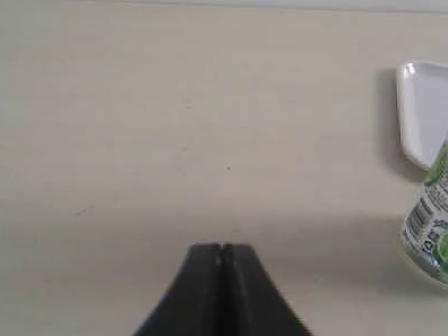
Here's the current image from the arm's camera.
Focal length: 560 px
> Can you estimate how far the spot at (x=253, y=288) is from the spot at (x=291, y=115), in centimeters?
39 cm.
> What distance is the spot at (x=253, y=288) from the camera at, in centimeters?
10 cm.
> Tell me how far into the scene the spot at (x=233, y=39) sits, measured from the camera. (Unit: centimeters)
58 cm.
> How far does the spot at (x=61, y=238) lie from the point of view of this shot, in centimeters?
35 cm.
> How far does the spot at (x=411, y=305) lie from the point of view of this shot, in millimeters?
333 mm.
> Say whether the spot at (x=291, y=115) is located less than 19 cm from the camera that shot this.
No.
